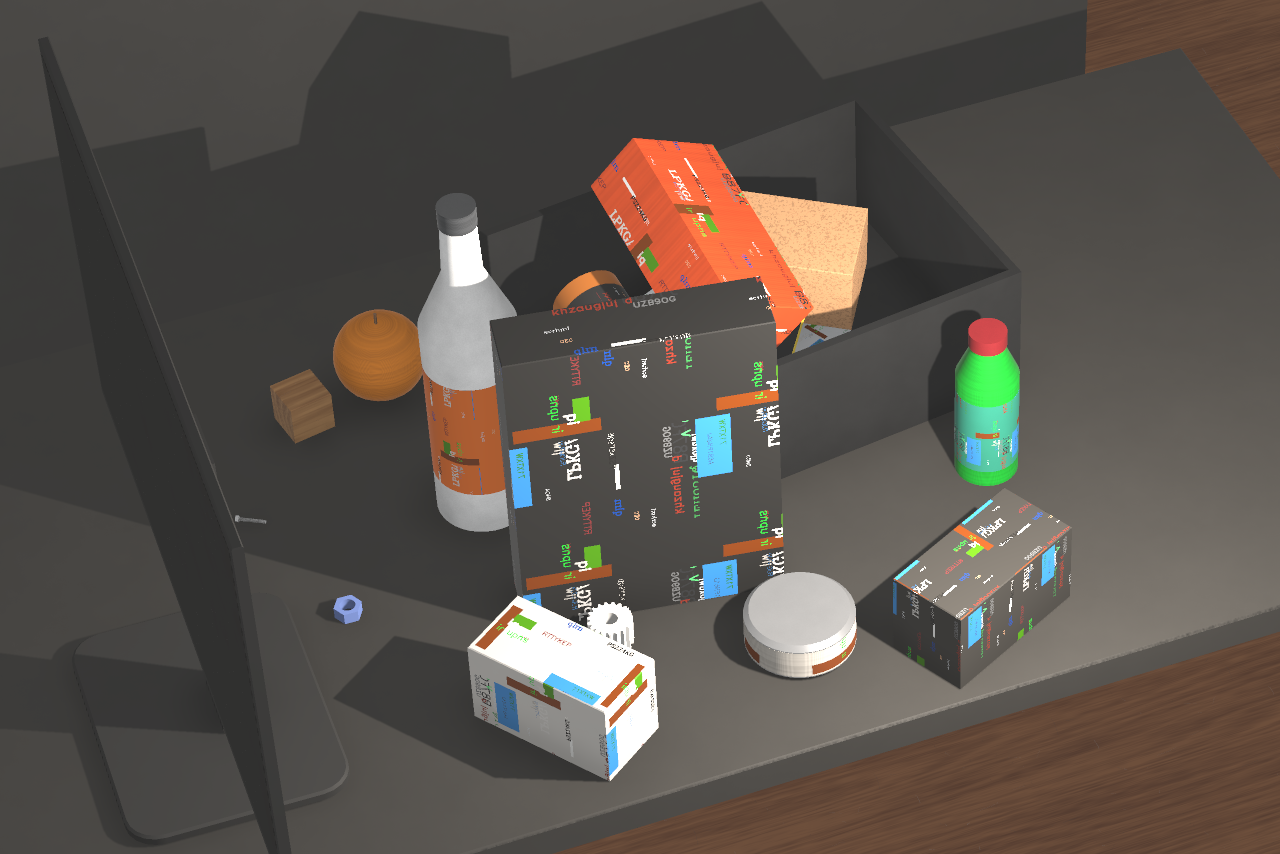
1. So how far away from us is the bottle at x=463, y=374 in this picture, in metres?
3.2 m
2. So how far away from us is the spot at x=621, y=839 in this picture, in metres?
3.9 m
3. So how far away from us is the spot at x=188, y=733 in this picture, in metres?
3.2 m
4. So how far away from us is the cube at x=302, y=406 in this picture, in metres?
3.4 m
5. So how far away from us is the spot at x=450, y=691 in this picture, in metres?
3.2 m
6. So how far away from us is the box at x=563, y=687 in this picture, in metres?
3.1 m
